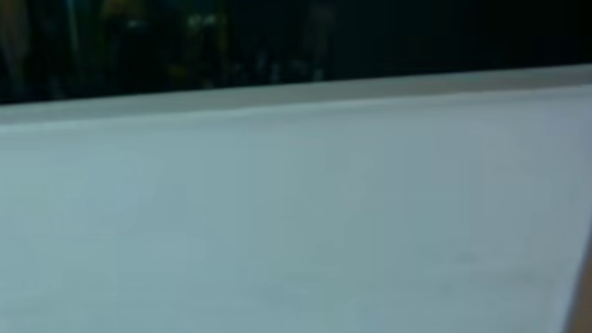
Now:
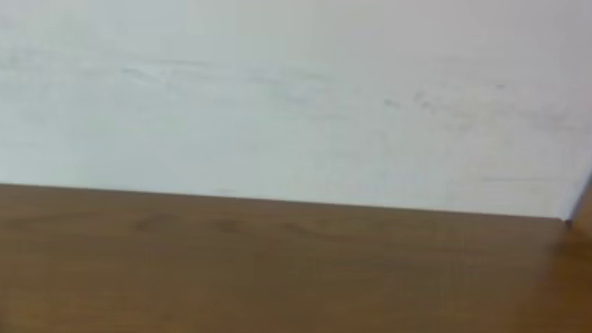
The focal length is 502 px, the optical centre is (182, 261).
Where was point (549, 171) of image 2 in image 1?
[530, 316]
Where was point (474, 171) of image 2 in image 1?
[461, 327]
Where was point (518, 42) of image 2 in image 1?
[477, 224]
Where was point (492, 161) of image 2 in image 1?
[476, 316]
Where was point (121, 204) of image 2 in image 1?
out of view
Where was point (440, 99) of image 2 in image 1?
[418, 277]
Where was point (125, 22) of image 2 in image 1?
[132, 264]
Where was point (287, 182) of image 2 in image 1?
out of view
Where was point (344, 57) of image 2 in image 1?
[326, 260]
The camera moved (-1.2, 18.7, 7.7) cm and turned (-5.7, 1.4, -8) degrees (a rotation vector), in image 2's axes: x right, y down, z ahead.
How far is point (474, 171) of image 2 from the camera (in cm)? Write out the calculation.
Match in image 1: (461, 327)
Lens distortion: small
Without the rotation = (461, 327) rotated by (5.7, -1.4, 8) degrees = (434, 313)
Disparity in y = 313 - 171 = 142 px
Pixels from centre = 313 - 261 = 52 px
Depth = (focal length · move down - pixels from centre · move ahead) / disparity = (502 · 18.7 - 52 · 7.7) / 142 = (9387.4 - 400.4) / 142 = 8987 / 142 = 63.3 cm
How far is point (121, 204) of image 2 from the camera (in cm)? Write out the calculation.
Match in image 1: out of view, so can't triangulate
Depth by eye ≈ 58.0 cm
